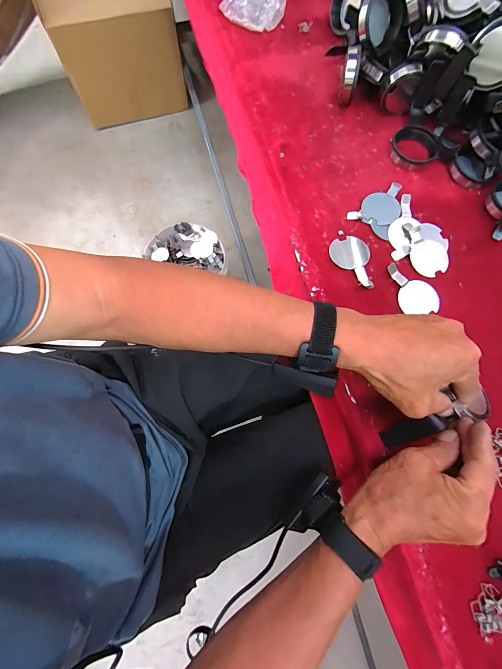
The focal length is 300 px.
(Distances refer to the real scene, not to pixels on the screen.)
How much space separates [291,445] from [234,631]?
0.617 ft

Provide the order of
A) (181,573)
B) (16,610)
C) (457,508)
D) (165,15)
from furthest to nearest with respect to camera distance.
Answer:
(165,15) → (181,573) → (457,508) → (16,610)

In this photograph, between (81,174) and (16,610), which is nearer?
(16,610)

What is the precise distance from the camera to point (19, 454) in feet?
0.668

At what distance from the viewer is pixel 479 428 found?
282 mm

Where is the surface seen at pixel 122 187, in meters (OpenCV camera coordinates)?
(-0.522, -0.596, 1.230)

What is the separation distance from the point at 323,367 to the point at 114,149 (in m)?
1.425

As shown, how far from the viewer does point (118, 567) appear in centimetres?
29.1

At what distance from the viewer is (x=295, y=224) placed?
0.429 m

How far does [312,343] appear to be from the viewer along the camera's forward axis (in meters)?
0.266

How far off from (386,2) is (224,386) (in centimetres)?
59.4

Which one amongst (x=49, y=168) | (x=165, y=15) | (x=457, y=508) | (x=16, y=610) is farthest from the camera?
(x=49, y=168)

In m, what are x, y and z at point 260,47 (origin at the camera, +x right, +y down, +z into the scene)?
(0.016, -0.497, 0.524)

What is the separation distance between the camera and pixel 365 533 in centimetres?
26.4

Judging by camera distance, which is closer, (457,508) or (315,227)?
(457,508)

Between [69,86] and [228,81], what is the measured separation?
1.212 metres

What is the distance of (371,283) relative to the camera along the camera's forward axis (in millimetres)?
407

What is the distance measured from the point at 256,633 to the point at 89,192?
4.715 feet

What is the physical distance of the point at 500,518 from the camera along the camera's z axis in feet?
1.096

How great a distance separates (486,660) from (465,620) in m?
0.035

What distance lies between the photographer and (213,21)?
1.793ft

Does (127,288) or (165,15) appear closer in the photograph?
(127,288)

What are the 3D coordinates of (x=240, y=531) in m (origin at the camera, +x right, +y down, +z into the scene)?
(-0.013, 0.253, 0.389)
